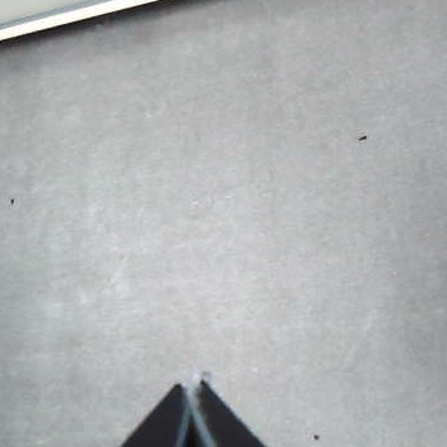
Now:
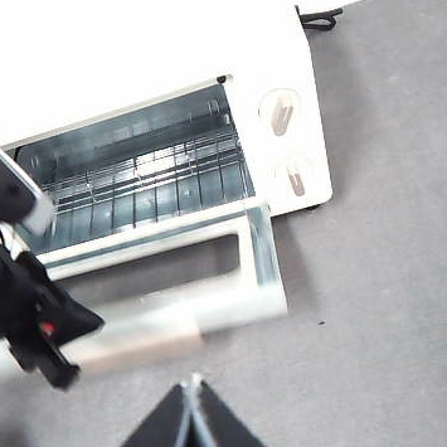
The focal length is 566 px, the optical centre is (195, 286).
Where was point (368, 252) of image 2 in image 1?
out of view
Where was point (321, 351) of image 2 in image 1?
[357, 181]
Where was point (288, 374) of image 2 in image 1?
[305, 212]
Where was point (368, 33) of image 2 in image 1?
out of view
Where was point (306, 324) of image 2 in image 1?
[339, 138]
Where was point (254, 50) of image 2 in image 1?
out of view
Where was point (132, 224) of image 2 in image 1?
out of view
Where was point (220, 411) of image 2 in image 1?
on the gripper
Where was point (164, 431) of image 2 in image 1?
on the gripper
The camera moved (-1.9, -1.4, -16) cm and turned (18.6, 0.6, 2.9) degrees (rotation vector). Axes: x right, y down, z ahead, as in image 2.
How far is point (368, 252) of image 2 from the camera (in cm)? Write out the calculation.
Same point in image 1: out of view, so can't triangulate
Depth ≈ 56.5 cm
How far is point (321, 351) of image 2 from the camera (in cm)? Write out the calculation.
Same point in image 1: (357, 181)
Lens distortion: small
Without the rotation = (357, 181) rotated by (-18.6, -0.6, -2.9) degrees = (348, 359)
Parallax in x = 348 − 321 = 27 px
Pixels from centre = 348 − 195 = 153 px
Depth = (focal length × move right − pixels from centre × move ahead) ÷ parallax = (566 × (-1.9) − 153 × (-16)) ÷ 27 = (-1075.4 − (-2448)) ÷ 27 = 1372.6 ÷ 27 = 50.8 cm
